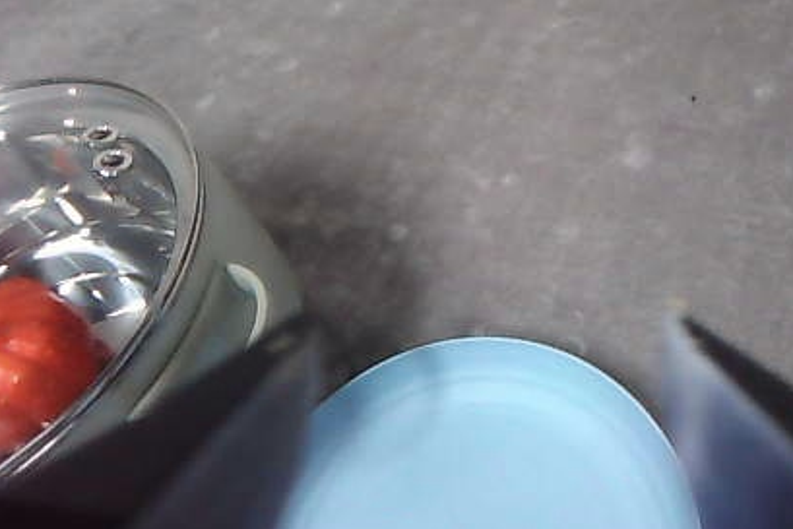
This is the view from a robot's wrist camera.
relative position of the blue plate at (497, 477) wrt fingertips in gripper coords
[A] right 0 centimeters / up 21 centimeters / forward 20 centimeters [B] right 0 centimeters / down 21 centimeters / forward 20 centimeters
[B] right 0 centimeters / down 21 centimeters / forward 20 centimeters
